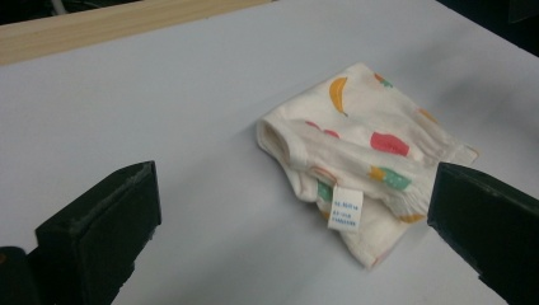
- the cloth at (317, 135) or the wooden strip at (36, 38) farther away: The wooden strip
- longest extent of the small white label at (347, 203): 0.028 m
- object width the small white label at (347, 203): 0.020 m
